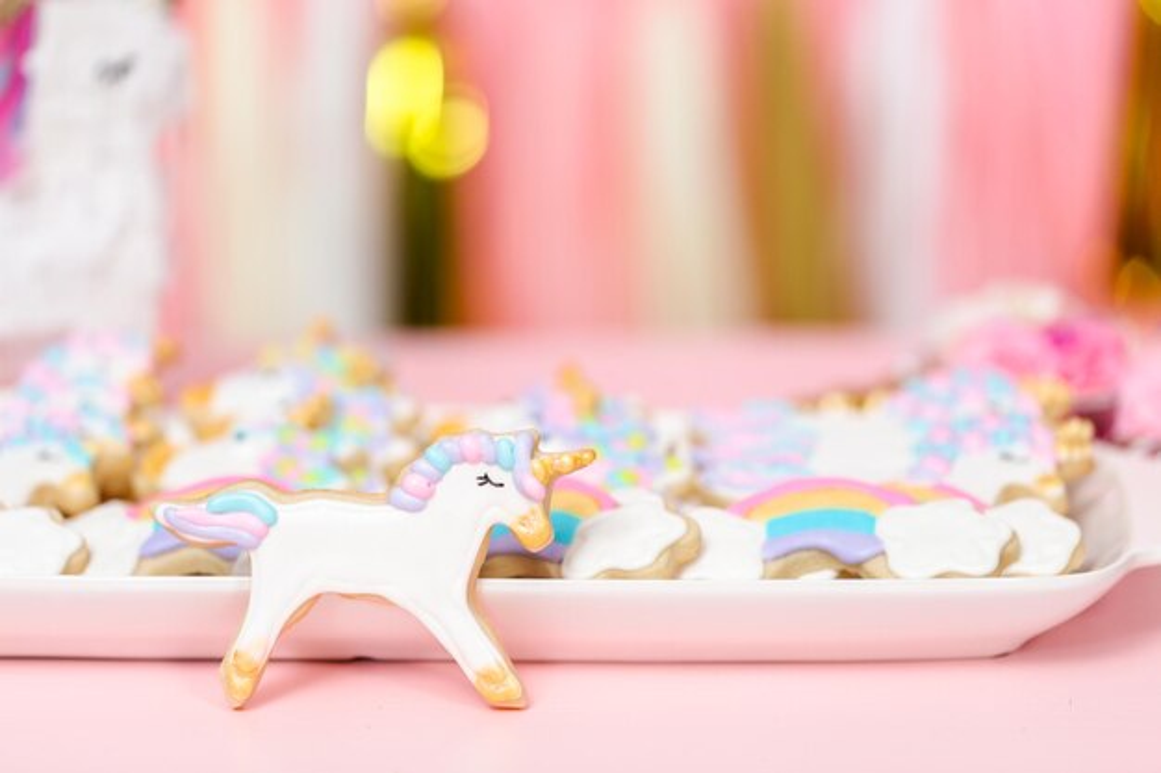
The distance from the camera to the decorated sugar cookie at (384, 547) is 21.1 inches.
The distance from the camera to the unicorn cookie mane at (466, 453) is 21.1 inches.
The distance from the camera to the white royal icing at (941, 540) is 22.1 inches.
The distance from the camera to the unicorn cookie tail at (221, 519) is 21.2 inches.
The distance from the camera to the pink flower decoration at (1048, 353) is 31.1 inches.
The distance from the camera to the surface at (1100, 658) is 22.6 inches.
